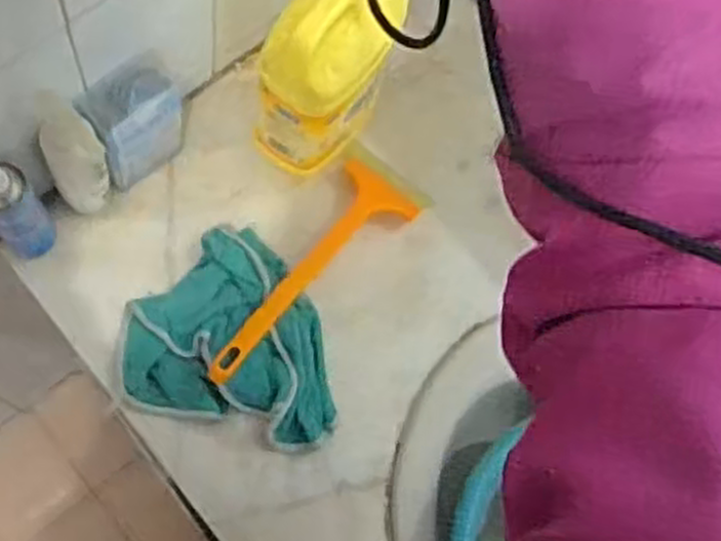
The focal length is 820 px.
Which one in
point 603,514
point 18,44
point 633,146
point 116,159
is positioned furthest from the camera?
point 116,159

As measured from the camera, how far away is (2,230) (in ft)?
2.520

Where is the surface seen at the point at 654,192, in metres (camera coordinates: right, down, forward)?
(0.097, -0.025, 0.298)

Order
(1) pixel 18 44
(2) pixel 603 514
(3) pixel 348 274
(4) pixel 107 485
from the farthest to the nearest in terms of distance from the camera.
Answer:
(4) pixel 107 485, (3) pixel 348 274, (1) pixel 18 44, (2) pixel 603 514

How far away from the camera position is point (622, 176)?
0.301m

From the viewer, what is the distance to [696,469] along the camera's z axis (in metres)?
0.234

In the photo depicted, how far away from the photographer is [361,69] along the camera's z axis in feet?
2.482

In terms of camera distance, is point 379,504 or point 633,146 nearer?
point 633,146

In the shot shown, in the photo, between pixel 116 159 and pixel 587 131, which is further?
pixel 116 159

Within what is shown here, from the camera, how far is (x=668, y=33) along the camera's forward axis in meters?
0.290

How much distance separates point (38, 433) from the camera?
1.382m

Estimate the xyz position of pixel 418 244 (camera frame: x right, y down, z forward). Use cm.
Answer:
(5.7, -2.4, 86.3)

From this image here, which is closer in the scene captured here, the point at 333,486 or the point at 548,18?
the point at 548,18

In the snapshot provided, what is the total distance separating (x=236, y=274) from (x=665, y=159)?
56.4cm

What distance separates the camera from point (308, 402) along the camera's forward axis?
80.8 centimetres

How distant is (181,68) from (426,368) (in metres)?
0.389

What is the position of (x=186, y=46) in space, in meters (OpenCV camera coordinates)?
(-0.171, -0.216, 0.805)

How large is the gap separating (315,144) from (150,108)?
0.161 meters

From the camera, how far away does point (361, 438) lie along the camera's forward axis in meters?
0.820

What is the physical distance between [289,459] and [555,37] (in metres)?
0.576

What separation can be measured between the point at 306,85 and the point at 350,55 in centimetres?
5.6

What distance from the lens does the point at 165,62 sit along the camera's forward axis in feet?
2.606

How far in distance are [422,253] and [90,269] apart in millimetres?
341
